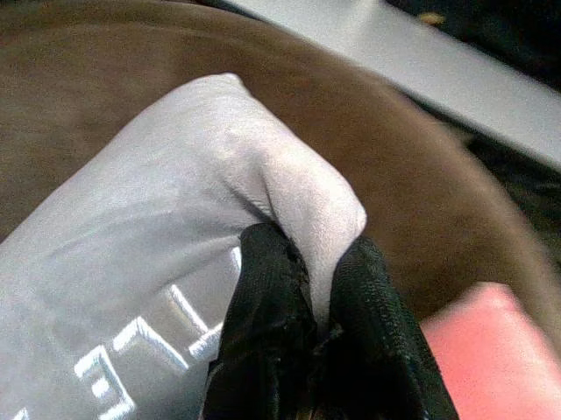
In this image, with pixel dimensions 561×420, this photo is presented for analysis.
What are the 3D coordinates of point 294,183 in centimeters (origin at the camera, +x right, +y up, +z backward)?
(0.3, 0.5, -7.7)

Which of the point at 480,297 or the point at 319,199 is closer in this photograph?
the point at 319,199

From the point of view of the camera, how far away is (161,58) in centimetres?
41.2

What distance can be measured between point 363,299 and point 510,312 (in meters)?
0.336

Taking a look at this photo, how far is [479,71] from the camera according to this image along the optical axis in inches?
35.19

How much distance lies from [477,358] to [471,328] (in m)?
0.027

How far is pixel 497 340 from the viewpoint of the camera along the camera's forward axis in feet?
0.995

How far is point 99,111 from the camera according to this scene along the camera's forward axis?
395mm

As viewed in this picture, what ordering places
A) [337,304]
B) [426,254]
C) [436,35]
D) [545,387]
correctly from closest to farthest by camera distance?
[337,304] < [545,387] < [426,254] < [436,35]

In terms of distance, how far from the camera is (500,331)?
309mm

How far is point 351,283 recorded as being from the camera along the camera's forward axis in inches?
2.44

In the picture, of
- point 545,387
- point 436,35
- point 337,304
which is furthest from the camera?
point 436,35

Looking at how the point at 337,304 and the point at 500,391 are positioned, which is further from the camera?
the point at 500,391

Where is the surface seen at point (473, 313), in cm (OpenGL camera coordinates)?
(17.7, -9.9, -32.5)

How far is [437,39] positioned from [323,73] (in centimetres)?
71.2

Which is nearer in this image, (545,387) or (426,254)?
(545,387)

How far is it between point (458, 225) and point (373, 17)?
0.659 m

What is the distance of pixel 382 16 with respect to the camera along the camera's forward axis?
905 mm

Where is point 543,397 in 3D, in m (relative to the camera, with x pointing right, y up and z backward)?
(0.198, -0.145, -0.269)

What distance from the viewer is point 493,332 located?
309 mm

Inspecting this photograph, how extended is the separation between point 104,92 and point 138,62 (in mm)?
52

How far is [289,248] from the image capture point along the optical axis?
0.239 ft
